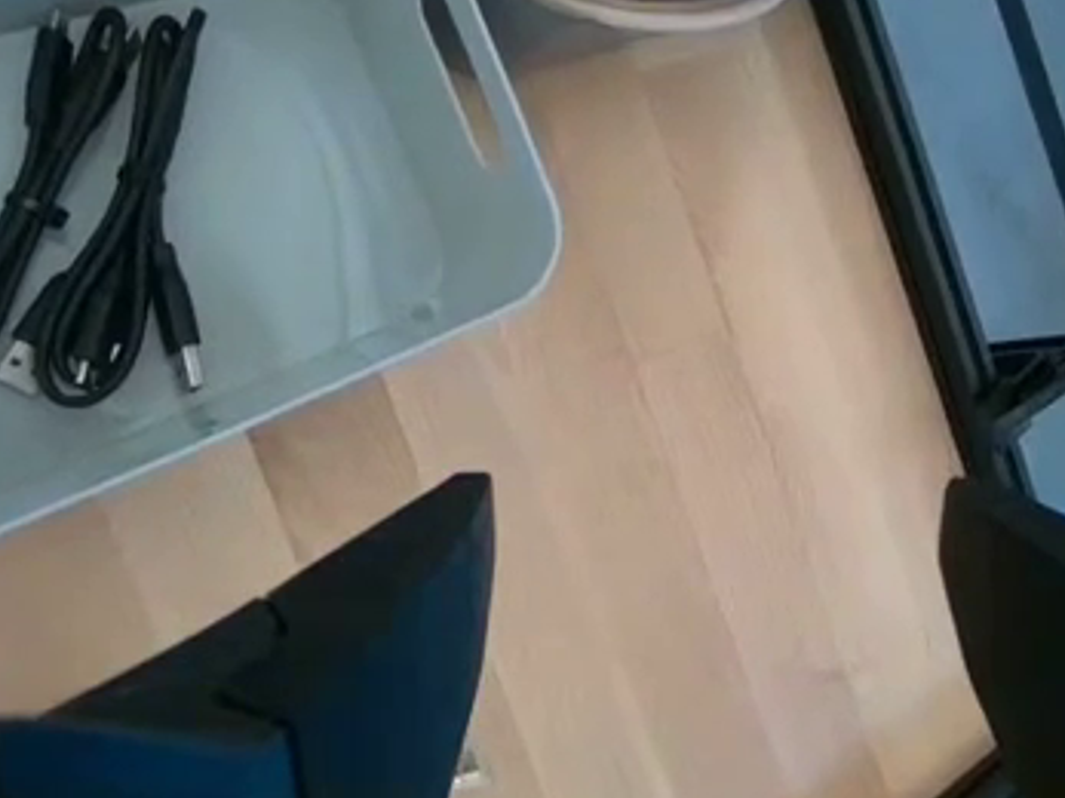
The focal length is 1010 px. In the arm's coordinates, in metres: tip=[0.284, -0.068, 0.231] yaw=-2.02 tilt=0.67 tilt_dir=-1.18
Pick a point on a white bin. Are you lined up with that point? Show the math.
White bin: pixel (363, 234)
Going straight down, the gripper lands at: (309, 486)
Offset right in the picture ≈ 0.014 m
Offset up in the picture ≈ 0.084 m
Picture right, in the arm's axes = (cos(yaw), sin(yaw)) = (cos(-2.02), sin(-2.02)) = (-0.434, -0.901)
Picture up, in the arm's axes = (-sin(yaw), cos(yaw)) = (0.901, -0.434)
Move = offset right * picture right + offset up * picture up = 0.014 * (-0.434, -0.901) + 0.084 * (0.901, -0.434) = (0.070, -0.049) m
Goal = tip + move = (0.284, -0.068) + (0.070, -0.049) = (0.354, -0.117) m
Length of the move = sqrt(0.070^2 + (-0.049)^2) = 0.085 m
Lined up (within 0.02 m)? 0.085 >= 0.02, so no
